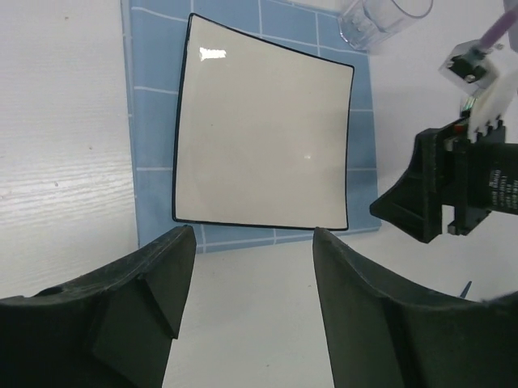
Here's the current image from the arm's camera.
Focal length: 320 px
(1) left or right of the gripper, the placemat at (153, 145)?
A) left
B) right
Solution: A
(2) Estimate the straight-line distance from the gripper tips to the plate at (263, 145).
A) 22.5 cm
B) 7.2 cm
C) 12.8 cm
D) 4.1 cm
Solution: A
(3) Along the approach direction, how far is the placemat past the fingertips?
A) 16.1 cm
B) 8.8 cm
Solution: A
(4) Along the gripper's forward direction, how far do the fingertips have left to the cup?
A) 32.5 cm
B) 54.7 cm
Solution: A
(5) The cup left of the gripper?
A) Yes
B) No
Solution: B
